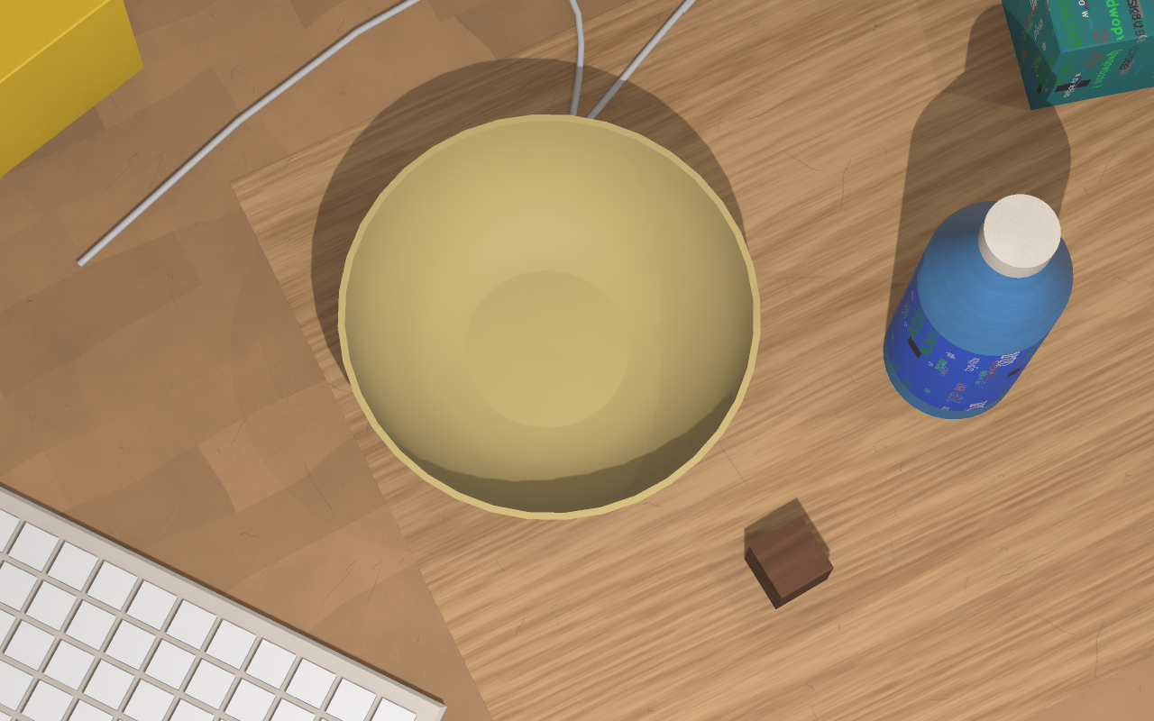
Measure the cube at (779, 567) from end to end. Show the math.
True span ≈ 3.0 cm
Endpoints: (758, 580), (818, 544)
Span in pixels = √((818 − 758)² + (580 − 544)²) = 70 px
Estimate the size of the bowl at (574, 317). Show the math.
True span ≈ 17.8 cm
Endpoints: (338, 317), (759, 317)
Span in pixels = 759 − 338 = 421 px
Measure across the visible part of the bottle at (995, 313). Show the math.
True span ≈ 5.8 cm
Endpoints: (916, 269), (1043, 340)
Span in pixels = √((1043 − 916)² + (340 − 269)²) = 145 px
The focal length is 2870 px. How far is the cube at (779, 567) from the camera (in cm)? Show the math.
Distance from the camera = focal length × true span / span in pixels = 2870 × 3.0 / 70 = 123.0 cm
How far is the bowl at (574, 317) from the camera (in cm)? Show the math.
Distance from the camera = focal length × true span / span in pixels = 2870 × 17.8 / 421 = 121.3 cm
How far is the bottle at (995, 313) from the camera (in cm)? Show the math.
Distance from the camera = focal length × true span / span in pixels = 2870 × 5.8 / 145 = 114.8 cm
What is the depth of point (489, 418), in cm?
125.9
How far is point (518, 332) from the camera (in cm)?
127.1
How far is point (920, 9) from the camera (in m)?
1.322
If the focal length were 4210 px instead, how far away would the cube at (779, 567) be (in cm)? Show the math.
Distance from the camera = focal length × true span / span in pixels = 4210 × 3.0 / 70 = 180.4 cm
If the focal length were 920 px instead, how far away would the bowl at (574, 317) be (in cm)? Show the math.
Distance from the camera = focal length × true span / span in pixels = 920 × 17.8 / 421 = 38.9 cm
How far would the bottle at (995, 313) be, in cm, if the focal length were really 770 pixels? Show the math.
Distance from the camera = focal length × true span / span in pixels = 770 × 5.8 / 145 = 30.8 cm
